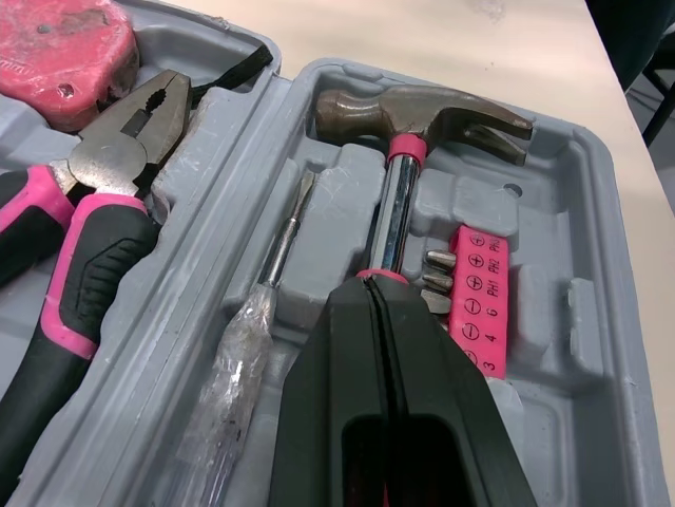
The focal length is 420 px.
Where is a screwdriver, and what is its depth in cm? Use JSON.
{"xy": [214, 437], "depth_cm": 8.2}
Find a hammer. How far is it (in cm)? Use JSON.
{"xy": [413, 116], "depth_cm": 14.0}
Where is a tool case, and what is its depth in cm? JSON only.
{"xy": [573, 398], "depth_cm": 10.3}
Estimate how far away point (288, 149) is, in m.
0.125
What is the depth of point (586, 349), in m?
0.103
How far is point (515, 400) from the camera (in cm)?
9.2
